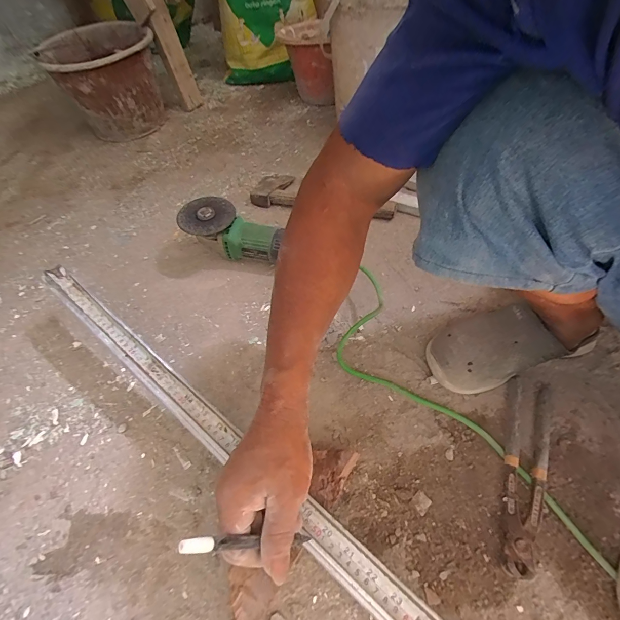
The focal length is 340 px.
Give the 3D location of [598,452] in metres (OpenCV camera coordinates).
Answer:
(0.348, 0.172, 0.410)

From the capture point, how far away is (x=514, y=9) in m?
0.164

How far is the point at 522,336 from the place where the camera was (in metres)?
0.436

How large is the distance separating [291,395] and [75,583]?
30.7 centimetres

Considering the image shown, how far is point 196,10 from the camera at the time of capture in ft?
4.041

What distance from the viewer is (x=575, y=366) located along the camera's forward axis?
473mm

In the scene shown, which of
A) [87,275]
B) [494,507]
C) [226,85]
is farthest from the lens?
[226,85]

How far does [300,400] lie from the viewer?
0.980 ft

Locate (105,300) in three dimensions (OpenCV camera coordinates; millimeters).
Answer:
(-352, -17, 586)

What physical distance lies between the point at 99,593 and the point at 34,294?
49.4 centimetres

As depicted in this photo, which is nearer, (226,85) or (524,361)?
(524,361)

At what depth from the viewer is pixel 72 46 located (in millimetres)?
774

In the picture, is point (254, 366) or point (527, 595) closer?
point (527, 595)

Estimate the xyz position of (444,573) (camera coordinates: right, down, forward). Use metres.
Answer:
(0.138, 0.270, 0.348)

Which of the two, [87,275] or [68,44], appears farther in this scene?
[68,44]

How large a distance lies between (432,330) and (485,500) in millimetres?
228

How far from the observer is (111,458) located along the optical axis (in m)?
0.425

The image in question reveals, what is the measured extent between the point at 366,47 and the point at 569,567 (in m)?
0.809

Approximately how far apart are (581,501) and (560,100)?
1.376 feet

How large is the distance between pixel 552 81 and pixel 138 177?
84.7cm

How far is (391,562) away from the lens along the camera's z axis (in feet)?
1.153

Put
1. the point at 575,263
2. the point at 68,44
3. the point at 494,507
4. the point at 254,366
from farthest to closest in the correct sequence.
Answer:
1. the point at 68,44
2. the point at 254,366
3. the point at 494,507
4. the point at 575,263

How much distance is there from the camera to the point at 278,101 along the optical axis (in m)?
1.021
